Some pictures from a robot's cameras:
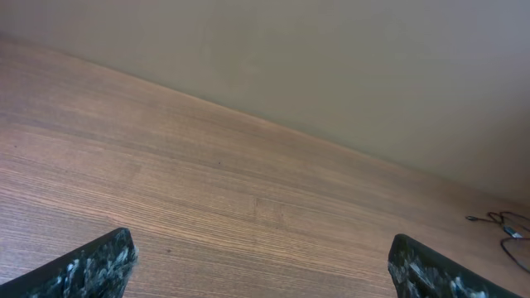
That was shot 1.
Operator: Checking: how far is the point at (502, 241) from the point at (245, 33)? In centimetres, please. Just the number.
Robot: 69.7
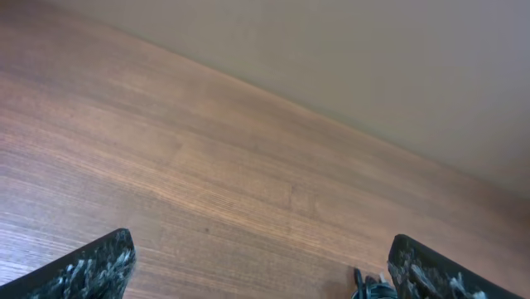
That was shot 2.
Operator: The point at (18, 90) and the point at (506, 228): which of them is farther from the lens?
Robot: point at (506, 228)
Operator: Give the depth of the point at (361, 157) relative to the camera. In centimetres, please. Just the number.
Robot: 53.6
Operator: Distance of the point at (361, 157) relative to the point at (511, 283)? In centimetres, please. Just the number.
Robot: 29.5
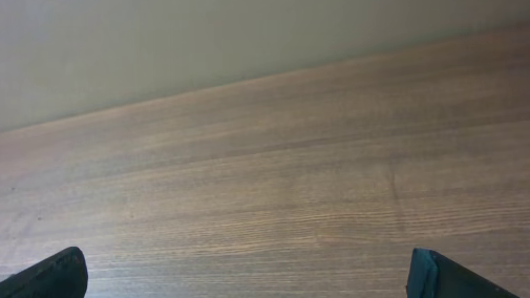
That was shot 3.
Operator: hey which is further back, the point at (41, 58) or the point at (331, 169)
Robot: point at (41, 58)
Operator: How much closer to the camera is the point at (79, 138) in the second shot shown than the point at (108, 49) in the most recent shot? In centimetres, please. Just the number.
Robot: 31.2
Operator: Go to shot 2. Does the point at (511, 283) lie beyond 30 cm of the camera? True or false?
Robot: True.
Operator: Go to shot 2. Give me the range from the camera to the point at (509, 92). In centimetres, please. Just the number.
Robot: 56.9
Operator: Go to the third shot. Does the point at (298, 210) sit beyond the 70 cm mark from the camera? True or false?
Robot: False.
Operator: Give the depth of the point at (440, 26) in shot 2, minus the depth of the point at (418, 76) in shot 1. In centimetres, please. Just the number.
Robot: -9.5
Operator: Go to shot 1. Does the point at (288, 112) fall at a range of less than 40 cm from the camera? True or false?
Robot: False.
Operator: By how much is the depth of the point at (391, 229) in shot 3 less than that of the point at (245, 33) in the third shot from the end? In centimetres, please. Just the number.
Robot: 24.8
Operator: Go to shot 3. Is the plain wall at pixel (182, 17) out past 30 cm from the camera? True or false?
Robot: True.
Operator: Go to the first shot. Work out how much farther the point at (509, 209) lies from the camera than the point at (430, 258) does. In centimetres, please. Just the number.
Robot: 67.0
